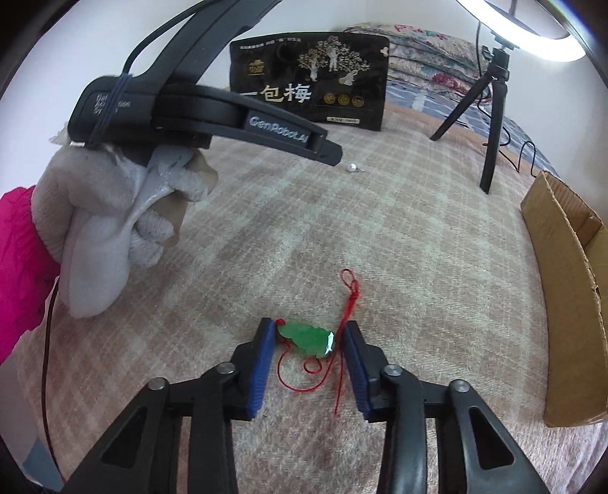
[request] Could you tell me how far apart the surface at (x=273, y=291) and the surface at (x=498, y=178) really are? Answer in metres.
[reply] I'd say 0.345 metres.
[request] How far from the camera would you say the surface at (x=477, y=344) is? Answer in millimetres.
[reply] The depth is 109 millimetres.
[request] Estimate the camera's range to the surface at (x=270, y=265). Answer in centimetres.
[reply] Its depth is about 14.9 centimetres.
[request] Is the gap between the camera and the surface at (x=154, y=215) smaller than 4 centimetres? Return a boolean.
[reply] false
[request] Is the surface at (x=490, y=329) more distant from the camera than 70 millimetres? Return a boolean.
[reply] true
